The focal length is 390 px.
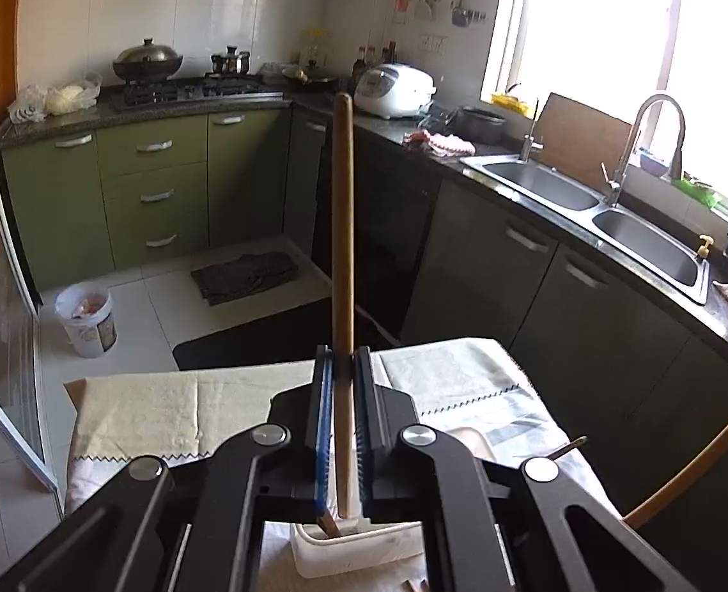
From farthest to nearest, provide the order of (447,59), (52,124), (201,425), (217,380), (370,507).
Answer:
1. (447,59)
2. (52,124)
3. (217,380)
4. (201,425)
5. (370,507)

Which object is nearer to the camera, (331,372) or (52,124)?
(331,372)

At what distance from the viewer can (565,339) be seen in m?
0.932

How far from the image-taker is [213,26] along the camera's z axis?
156.8 centimetres

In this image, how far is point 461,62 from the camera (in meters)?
1.479

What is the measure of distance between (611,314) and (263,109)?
1.507 meters

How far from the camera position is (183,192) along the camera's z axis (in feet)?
4.997

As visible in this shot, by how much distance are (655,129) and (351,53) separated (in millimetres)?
1544

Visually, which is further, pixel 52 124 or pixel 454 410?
pixel 52 124

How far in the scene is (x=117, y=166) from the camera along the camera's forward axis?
1264 millimetres

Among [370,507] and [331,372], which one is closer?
[370,507]

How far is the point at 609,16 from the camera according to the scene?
3.290 feet

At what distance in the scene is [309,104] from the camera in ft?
4.993

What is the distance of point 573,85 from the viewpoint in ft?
4.091

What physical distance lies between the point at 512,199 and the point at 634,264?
357mm

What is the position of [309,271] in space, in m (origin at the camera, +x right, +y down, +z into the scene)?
(-0.264, -0.119, 1.900)

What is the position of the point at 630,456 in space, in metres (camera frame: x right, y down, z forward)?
(0.729, 0.450, 0.828)

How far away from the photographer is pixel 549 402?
1020mm

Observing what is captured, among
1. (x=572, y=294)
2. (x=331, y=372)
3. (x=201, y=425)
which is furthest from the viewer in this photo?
(x=572, y=294)

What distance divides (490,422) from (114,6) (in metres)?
2.134

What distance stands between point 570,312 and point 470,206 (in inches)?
15.80

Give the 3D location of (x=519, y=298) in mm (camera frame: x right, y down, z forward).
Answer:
(426, 11, 1017)

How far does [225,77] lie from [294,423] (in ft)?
6.317
